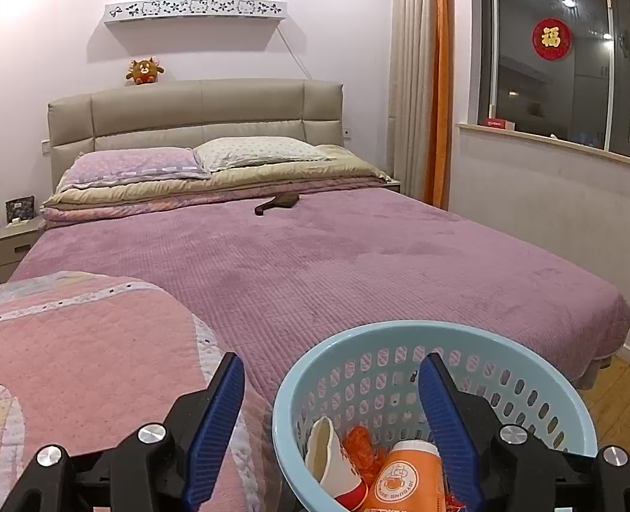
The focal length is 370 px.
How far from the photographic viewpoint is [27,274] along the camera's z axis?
0.893 m

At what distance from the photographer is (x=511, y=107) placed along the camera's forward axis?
6.130 feet

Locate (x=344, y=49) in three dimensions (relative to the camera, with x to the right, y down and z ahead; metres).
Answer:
(0.197, -1.521, 2.419)

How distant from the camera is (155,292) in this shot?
1.275 ft

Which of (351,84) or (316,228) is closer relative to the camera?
(316,228)

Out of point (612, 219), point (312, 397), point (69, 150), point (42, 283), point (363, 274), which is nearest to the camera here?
point (312, 397)

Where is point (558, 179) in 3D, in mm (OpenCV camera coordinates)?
(1230, -410, 1569)

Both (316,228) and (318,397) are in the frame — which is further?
(316,228)

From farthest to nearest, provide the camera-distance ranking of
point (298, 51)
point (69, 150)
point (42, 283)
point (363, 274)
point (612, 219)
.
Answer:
point (298, 51), point (69, 150), point (612, 219), point (363, 274), point (42, 283)

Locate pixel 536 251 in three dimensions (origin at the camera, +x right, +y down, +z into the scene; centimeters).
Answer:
(74.6, -2.2, 109.8)

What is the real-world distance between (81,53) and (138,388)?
7.894 ft

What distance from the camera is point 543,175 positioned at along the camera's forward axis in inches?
64.99

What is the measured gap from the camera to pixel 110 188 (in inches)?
57.05

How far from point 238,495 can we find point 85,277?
37.5 cm

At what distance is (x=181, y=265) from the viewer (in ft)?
3.160

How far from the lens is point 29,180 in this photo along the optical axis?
6.006 feet

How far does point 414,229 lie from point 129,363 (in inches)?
44.71

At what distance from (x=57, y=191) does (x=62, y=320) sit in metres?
1.536

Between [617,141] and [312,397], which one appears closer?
[312,397]

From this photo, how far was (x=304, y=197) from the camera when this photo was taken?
1.729m

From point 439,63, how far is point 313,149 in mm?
1064

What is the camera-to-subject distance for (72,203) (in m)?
1.355

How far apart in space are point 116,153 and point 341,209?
115.1cm
